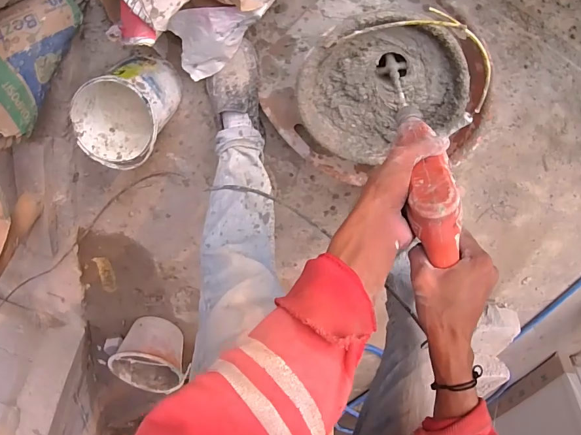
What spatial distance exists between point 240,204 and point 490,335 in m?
0.998

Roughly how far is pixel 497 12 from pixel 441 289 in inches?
25.65

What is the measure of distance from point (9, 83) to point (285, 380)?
2.102ft

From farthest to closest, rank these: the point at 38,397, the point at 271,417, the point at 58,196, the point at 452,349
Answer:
the point at 38,397
the point at 58,196
the point at 452,349
the point at 271,417

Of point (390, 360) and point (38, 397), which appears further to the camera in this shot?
point (38, 397)

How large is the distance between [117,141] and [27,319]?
1010 millimetres

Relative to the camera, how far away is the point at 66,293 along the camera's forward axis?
1.231m

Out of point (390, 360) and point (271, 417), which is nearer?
point (271, 417)

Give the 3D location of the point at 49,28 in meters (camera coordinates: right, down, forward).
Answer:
(-0.414, -0.351, 0.557)

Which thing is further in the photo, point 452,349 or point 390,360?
point 390,360

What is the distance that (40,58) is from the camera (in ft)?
1.884

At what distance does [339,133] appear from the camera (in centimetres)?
71.2

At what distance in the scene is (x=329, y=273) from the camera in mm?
335

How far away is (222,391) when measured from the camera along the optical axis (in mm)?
282

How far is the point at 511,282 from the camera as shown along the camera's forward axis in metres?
1.163

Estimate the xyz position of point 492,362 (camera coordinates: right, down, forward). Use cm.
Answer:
(71.6, 49.0, 121.9)

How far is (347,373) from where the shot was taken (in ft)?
1.047

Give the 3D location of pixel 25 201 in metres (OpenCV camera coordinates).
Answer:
(-0.648, -0.061, 0.835)

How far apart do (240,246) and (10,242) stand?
1.879 ft

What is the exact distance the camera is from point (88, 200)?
1.035 meters

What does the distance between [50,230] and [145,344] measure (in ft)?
1.710

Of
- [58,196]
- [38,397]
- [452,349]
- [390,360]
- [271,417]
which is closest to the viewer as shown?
[271,417]

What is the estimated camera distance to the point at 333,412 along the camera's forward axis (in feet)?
1.027
